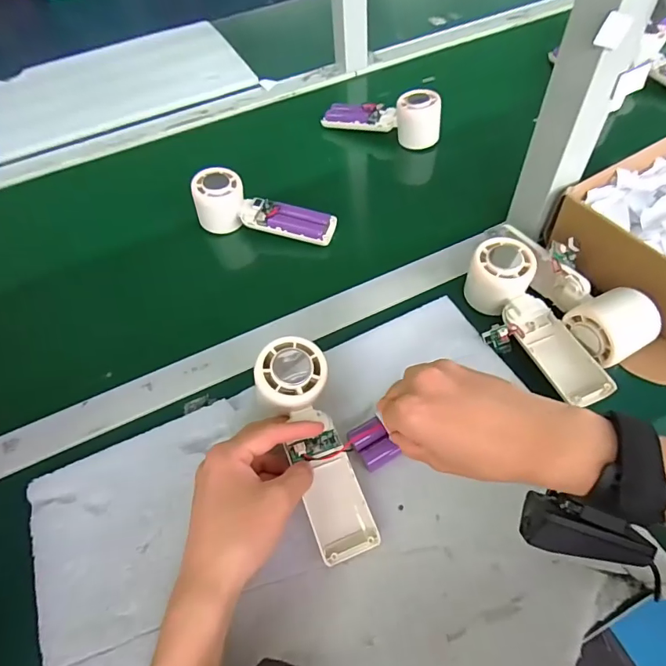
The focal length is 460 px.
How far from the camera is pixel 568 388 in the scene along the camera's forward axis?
1.226ft

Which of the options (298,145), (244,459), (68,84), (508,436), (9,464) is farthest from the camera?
(298,145)

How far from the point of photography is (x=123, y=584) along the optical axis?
0.32 m

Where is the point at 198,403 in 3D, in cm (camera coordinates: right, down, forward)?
(-12.2, 6.4, 41.5)

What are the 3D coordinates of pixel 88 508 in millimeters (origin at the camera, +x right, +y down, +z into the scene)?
(-189, 136, 354)

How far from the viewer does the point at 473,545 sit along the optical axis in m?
0.33

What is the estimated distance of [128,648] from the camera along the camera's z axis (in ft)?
0.98

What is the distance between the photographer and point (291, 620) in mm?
309

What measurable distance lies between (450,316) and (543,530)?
210 millimetres

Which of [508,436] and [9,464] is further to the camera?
[9,464]

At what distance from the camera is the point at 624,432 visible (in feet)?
0.82

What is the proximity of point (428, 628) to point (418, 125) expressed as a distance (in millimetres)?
556

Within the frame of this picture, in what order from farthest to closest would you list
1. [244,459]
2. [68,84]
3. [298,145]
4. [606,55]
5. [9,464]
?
[298,145], [68,84], [9,464], [606,55], [244,459]

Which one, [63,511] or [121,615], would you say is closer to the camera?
[121,615]

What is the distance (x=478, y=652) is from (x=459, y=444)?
0.14 meters

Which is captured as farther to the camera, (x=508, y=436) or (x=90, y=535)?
(x=90, y=535)

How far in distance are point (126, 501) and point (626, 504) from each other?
338mm

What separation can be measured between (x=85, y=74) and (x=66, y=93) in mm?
48

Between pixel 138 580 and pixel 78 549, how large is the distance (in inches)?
2.12

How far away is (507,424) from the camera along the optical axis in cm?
26.0

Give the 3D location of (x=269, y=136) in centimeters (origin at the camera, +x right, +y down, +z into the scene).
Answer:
(-12.0, -37.5, 87.3)

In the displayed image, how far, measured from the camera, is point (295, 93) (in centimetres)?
73.4

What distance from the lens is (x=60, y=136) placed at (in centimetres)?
70.8
